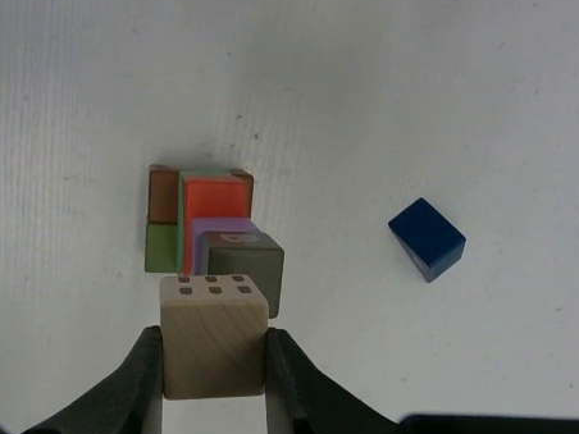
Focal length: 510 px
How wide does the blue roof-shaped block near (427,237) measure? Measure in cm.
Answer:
3.3
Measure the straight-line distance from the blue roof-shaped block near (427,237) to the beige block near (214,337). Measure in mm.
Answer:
232
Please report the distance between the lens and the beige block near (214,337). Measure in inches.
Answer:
5.6
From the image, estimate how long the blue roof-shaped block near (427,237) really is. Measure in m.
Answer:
0.047
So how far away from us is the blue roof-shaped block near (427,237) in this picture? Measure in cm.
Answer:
32.7
